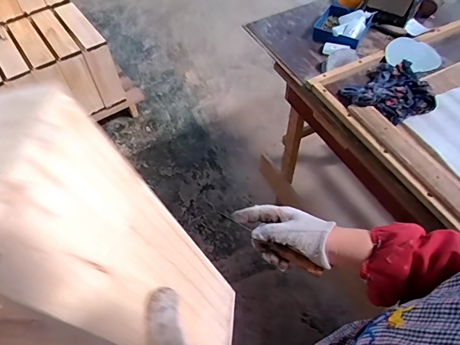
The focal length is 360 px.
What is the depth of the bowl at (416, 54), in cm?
102.9
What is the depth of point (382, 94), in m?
0.91
